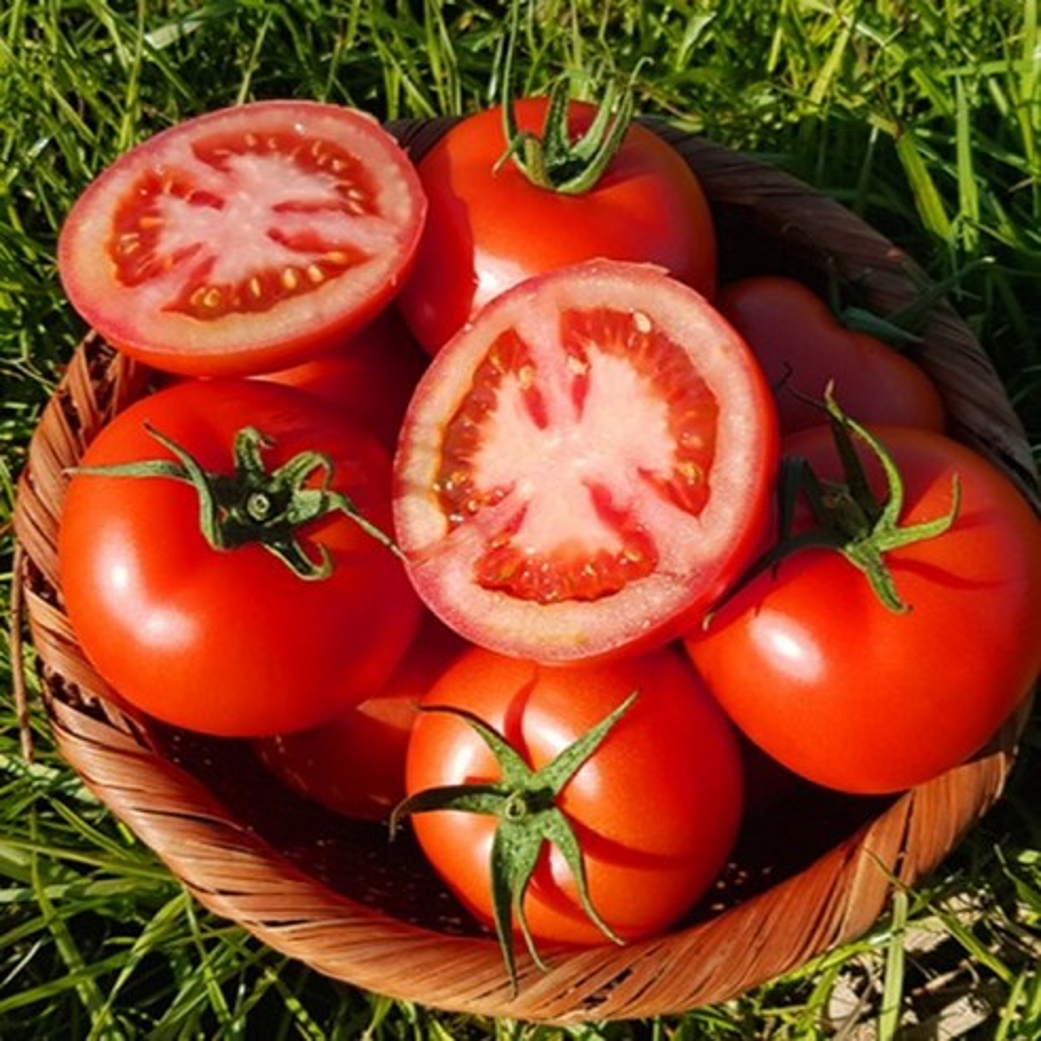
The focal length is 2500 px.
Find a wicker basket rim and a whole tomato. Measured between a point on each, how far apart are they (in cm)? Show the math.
Wicker basket rim: at (472, 961), depth ≈ 46.0 cm
Whole tomato: at (233, 557), depth ≈ 45.6 cm
Difference across the image ≈ 8.6 cm
Depth difference = 46.0 − 45.6 = 0.4 cm
Distance = √(difference across the image² + depth difference²) = √(8.6² + 0.4²) = 8.6 cm
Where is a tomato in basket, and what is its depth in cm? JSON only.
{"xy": [585, 464], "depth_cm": 45.8}
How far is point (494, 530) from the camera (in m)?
0.461
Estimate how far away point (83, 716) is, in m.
0.486
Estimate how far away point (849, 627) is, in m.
0.442
